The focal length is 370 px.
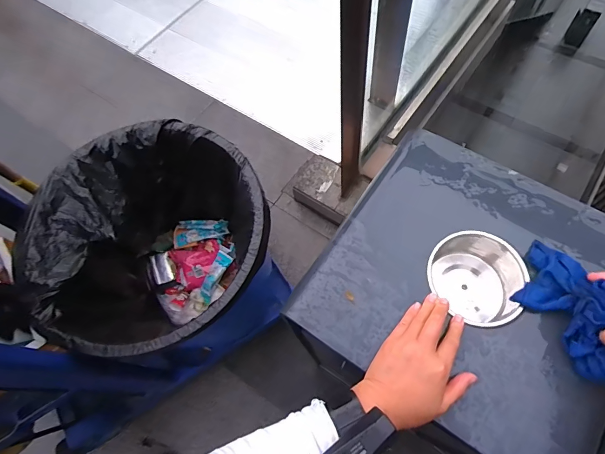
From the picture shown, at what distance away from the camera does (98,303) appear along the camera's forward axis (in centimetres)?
84.6

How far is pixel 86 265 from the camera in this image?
32.72 inches

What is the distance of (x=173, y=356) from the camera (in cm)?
115.2

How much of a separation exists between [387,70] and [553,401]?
1.313 meters

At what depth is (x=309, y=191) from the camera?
4.728 ft

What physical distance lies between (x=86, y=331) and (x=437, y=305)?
2.350 ft

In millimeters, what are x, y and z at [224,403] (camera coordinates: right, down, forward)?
(-273, 625, 1327)

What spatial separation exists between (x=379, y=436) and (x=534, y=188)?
15.57 inches

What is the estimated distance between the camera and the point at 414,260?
483 mm

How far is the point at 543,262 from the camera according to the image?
452 millimetres

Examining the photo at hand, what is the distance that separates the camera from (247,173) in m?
0.817

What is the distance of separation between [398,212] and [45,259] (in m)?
0.737

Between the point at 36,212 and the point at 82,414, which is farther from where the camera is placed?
the point at 82,414

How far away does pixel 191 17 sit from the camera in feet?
6.984

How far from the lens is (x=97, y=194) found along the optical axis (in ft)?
2.946

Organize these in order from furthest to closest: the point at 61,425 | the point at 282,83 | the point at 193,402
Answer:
the point at 282,83 > the point at 193,402 > the point at 61,425

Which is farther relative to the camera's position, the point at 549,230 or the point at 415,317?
the point at 549,230

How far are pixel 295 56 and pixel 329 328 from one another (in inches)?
78.99

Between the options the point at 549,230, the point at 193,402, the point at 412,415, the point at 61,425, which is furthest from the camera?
the point at 193,402

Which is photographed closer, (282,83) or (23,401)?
(23,401)

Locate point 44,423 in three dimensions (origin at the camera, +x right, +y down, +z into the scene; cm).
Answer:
(-67.9, 52.1, 101.1)

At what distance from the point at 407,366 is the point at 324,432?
0.111 m

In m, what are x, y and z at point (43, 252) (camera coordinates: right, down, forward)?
(-0.541, 0.054, 0.801)
